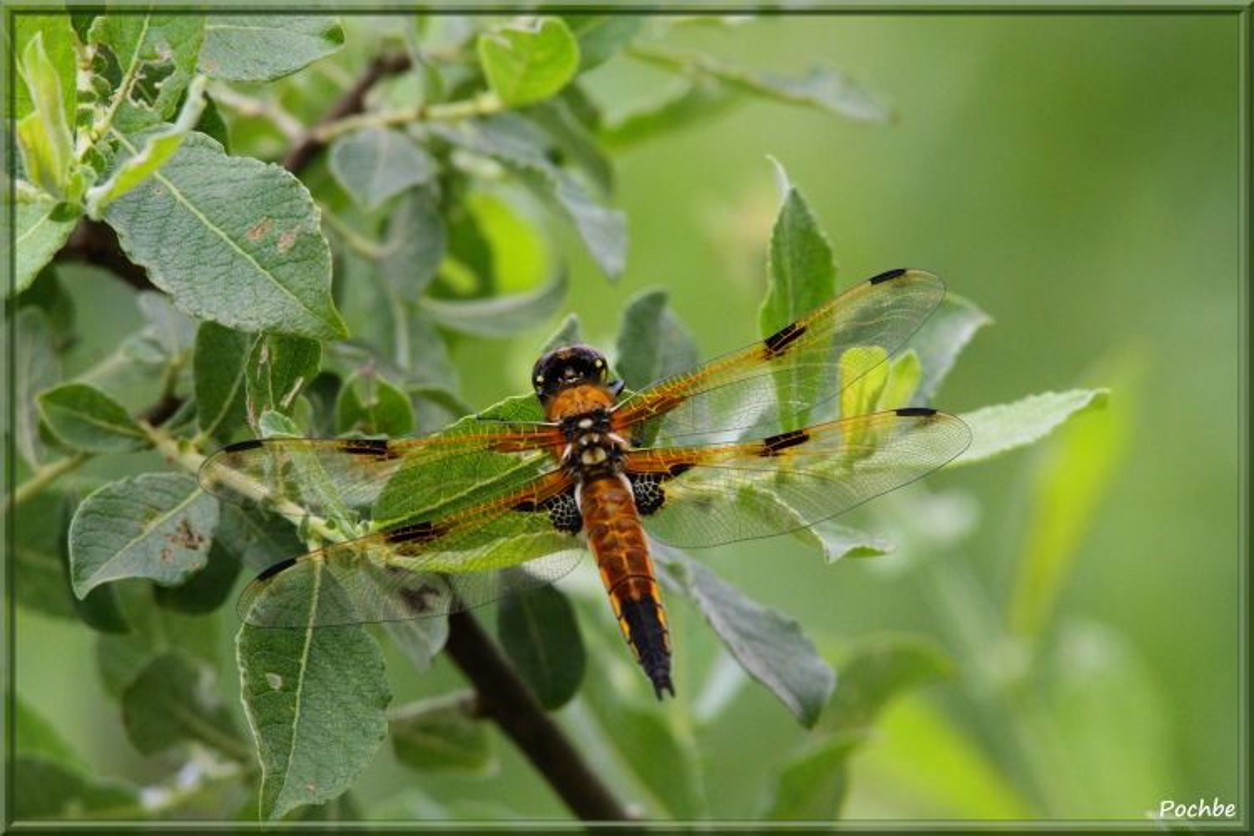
1. i need the depth for the green leaf at (1069, 500)
A. 9.7 cm
B. 31.4 cm
C. 17.5 cm
D. 56.3 cm
B.
2. i need the depth for the fuzzy green leaf at (795, 286)
A. 83.1 cm
B. 43.6 cm
C. 22.8 cm
C.
3. i need the depth for pixel (348, 611)
A. 21.4 cm
B. 12.2 cm
C. 65.0 cm
D. 37.3 cm
A.
4. i need the depth for pixel (116, 106)
A. 20.5 cm
B. 9.9 cm
A.
5. i need the depth for pixel (1129, 592)
A. 83.5 cm
B. 163.0 cm
C. 21.9 cm
D. 42.8 cm
D.
